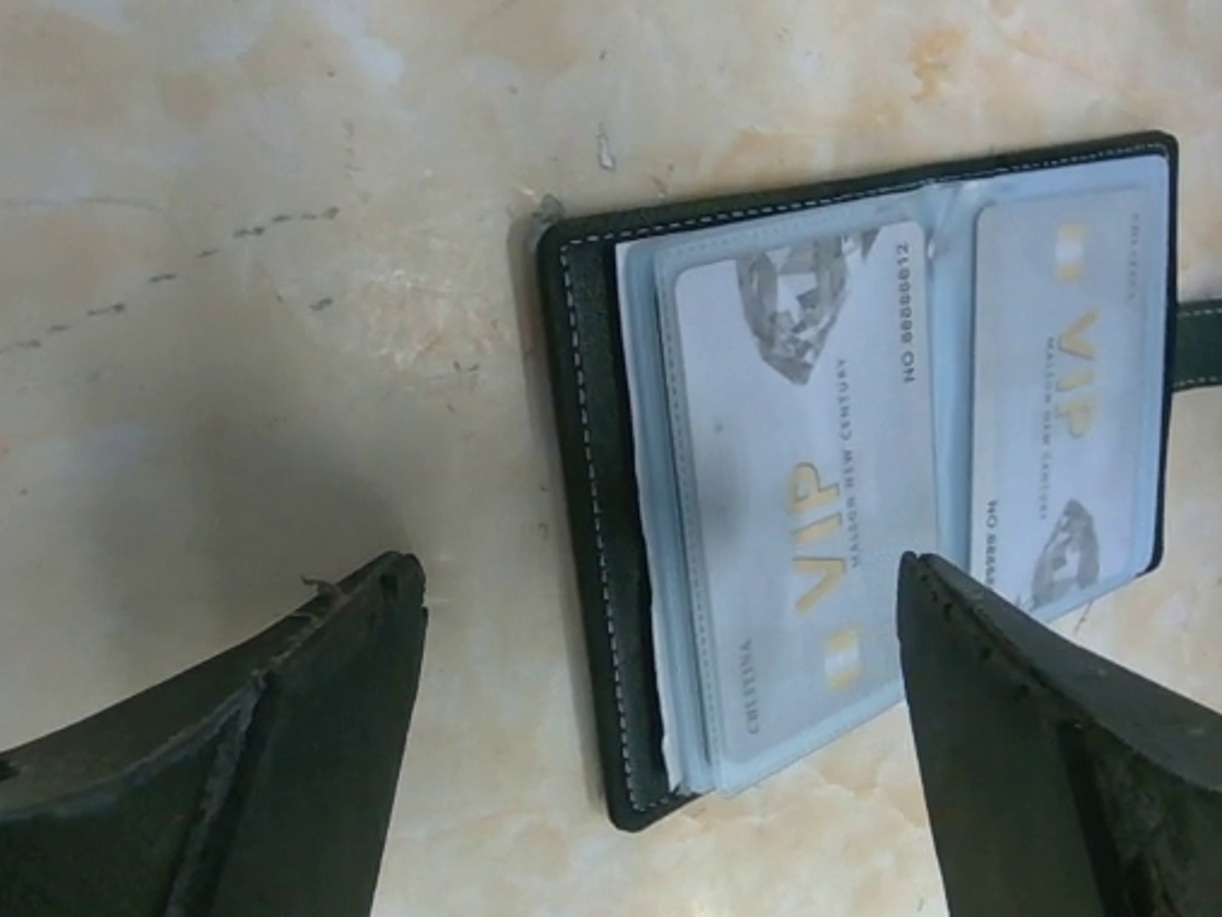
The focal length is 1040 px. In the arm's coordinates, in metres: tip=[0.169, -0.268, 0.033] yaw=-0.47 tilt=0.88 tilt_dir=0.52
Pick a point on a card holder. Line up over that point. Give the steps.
Card holder: pixel (590, 465)
Spot straight below the gripper: (601, 551)
Error right in the image ≈ -0.001 m
Error up in the image ≈ 0.014 m
Image right, in the arm's axes = (cos(yaw), sin(yaw)) = (cos(-0.47), sin(-0.47)) = (0.892, -0.453)
Image up, in the arm's axes = (-sin(yaw), cos(yaw)) = (0.453, 0.892)
Move = error right * image right + error up * image up = -0.001 * (0.892, -0.453) + 0.014 * (0.453, 0.892) = (0.005, 0.013) m
Target = tip + move = (0.169, -0.268) + (0.005, 0.013) = (0.174, -0.255) m
Length of the move = sqrt(0.005^2 + 0.013^2) = 0.014 m
Lined up already (within 0.02 m)? 0.014 < 0.02, so yes
